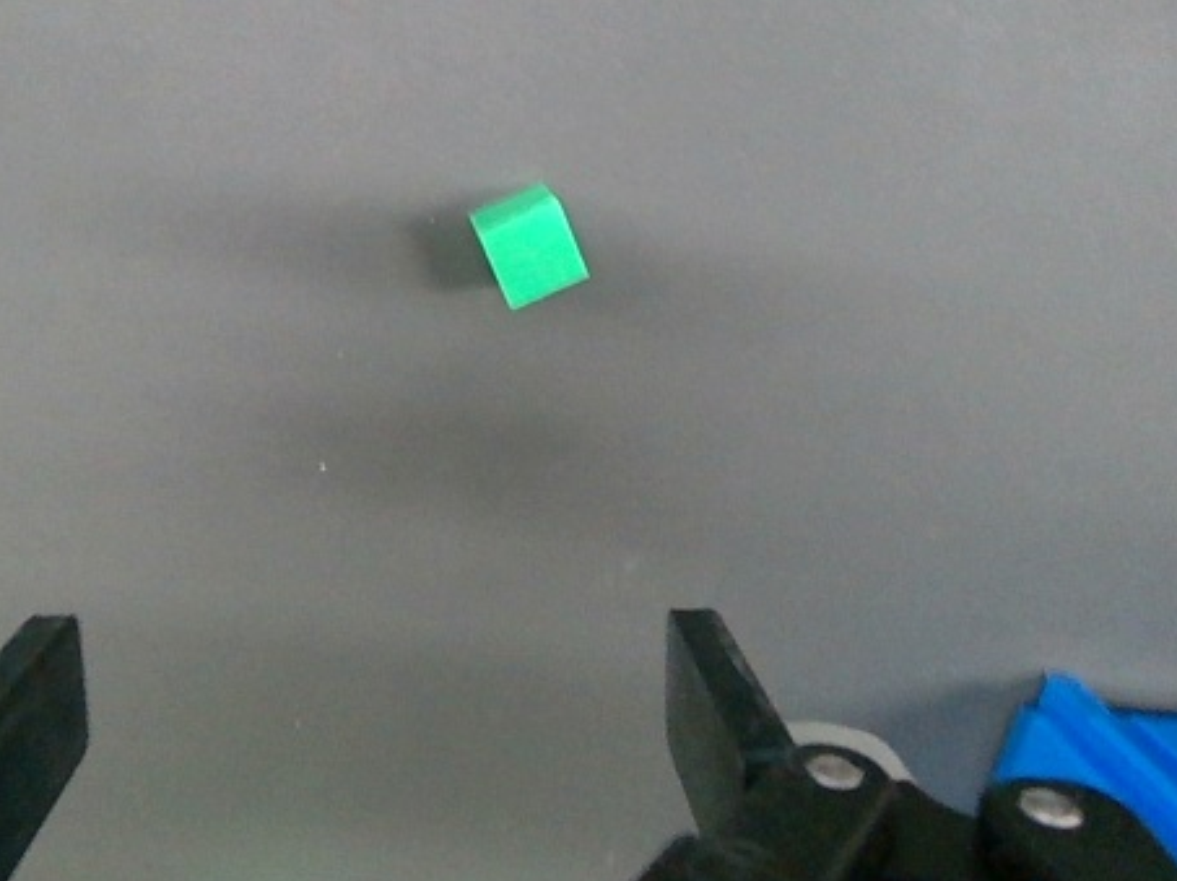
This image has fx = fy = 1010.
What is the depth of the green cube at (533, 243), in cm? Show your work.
Actual size ≈ 3.5 cm
Endpoints: (491, 261), (570, 228)
Size in the image = √((570 - 491)² + (261 - 228)²) = 86 px
Distance = focal length × actual size / size in the image = 1010 × 3.5 / 86 = 41.1 cm
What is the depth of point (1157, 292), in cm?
47.9
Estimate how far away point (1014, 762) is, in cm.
54.3
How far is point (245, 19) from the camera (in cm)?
40.5
